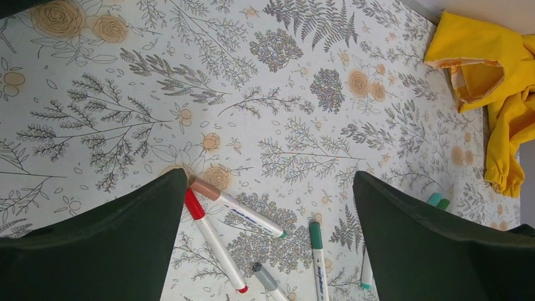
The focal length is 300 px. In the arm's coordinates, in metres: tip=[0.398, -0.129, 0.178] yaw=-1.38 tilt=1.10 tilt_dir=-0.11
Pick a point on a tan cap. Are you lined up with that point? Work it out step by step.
Tan cap: pixel (200, 186)
Where the gripper would land if it went straight down: (187, 179)
Gap right in the image ≈ 0.011 m
Gap up in the image ≈ -0.006 m
Image right, in the arm's axes = (cos(yaw), sin(yaw)) = (cos(-1.38), sin(-1.38)) = (0.190, -0.982)
Image up, in the arm's axes = (-sin(yaw), cos(yaw)) = (0.982, 0.190)
Move = gap right · image right + gap up · image up = 0.011 · (0.190, -0.982) + (-0.006) · (0.982, 0.190) = (-0.004, -0.012) m
Goal = tip + move = (0.398, -0.129) + (-0.004, -0.012) = (0.394, -0.141) m
Distance to move = √((-0.004)² + (-0.012)²) = 0.013 m
Lined up (within 0.02 m)? 0.013 < 0.02, so yes
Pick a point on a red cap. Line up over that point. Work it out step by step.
Red cap: pixel (192, 203)
Where the gripper would land if it went straight down: (187, 179)
Gap right in the image ≈ 0.004 m
Gap up in the image ≈ -0.023 m
Image right, in the arm's axes = (cos(yaw), sin(yaw)) = (cos(-1.38), sin(-1.38)) = (0.190, -0.982)
Image up, in the arm's axes = (-sin(yaw), cos(yaw)) = (0.982, 0.190)
Move = gap right · image right + gap up · image up = 0.004 · (0.190, -0.982) + (-0.023) · (0.982, 0.190) = (-0.022, -0.008) m
Goal = tip + move = (0.398, -0.129) + (-0.022, -0.008) = (0.376, -0.137) m
Distance to move = √((-0.022)² + (-0.008)²) = 0.023 m
Lined up before moving (within 0.02 m)? 0.023 ≥ 0.02, so no
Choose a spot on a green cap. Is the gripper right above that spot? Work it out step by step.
Green cap: pixel (315, 225)
Where the gripper would land if it went straight down: (187, 179)
Gap right in the image ≈ 0.153 m
Gap up in the image ≈ -0.054 m
Image right, in the arm's axes = (cos(yaw), sin(yaw)) = (cos(-1.38), sin(-1.38)) = (0.190, -0.982)
Image up, in the arm's axes = (-sin(yaw), cos(yaw)) = (0.982, 0.190)
Move = gap right · image right + gap up · image up = 0.153 · (0.190, -0.982) + (-0.054) · (0.982, 0.190) = (-0.024, -0.161) m
Goal = tip + move = (0.398, -0.129) + (-0.024, -0.161) = (0.374, -0.290) m
Distance to move = √((-0.024)² + (-0.161)²) = 0.163 m
Lined up (within 0.02 m)? 0.163 ≥ 0.02, so no
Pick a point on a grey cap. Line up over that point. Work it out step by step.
Grey cap: pixel (266, 280)
Where the gripper would land if it went straight down: (187, 179)
Gap right in the image ≈ 0.087 m
Gap up in the image ≈ -0.107 m
Image right, in the arm's axes = (cos(yaw), sin(yaw)) = (cos(-1.38), sin(-1.38)) = (0.190, -0.982)
Image up, in the arm's axes = (-sin(yaw), cos(yaw)) = (0.982, 0.190)
Move = gap right · image right + gap up · image up = 0.087 · (0.190, -0.982) + (-0.107) · (0.982, 0.190) = (-0.089, -0.106) m
Goal = tip + move = (0.398, -0.129) + (-0.089, -0.106) = (0.309, -0.235) m
Distance to move = √((-0.089)² + (-0.106)²) = 0.138 m
Lined up before moving (within 0.02 m)? 0.138 ≥ 0.02, so no
